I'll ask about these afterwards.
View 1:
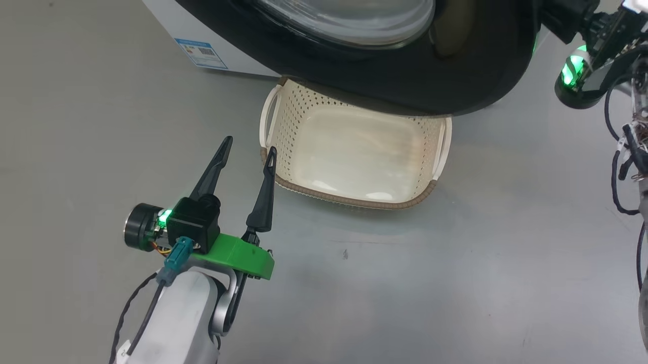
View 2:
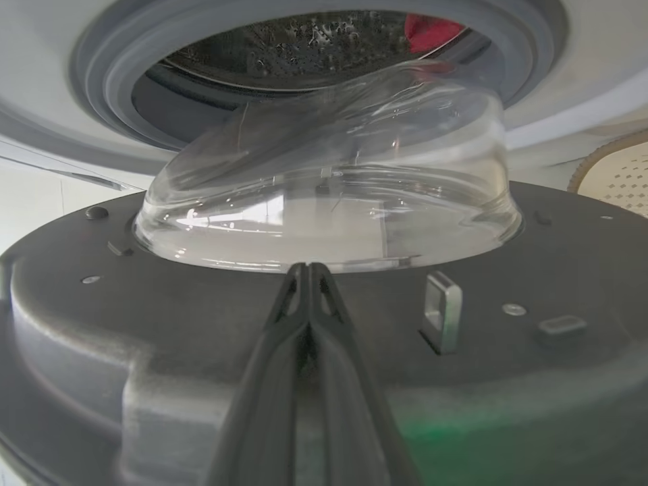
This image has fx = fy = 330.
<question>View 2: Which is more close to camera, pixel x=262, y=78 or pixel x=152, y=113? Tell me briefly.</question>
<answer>Of the two, pixel x=262, y=78 and pixel x=152, y=113, the one nearest the camera is pixel x=152, y=113.</answer>
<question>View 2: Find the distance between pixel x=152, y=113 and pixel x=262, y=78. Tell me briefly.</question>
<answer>The Euclidean distance from pixel x=152, y=113 to pixel x=262, y=78 measures 13.3 centimetres.</answer>
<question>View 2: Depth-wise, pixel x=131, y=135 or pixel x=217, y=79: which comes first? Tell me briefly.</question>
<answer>Weighing pixel x=131, y=135 against pixel x=217, y=79 for camera distance, the nearer is pixel x=131, y=135.</answer>
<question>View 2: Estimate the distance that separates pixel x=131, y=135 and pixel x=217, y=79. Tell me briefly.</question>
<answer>Going straight from pixel x=131, y=135 to pixel x=217, y=79 covers 10.2 centimetres.</answer>
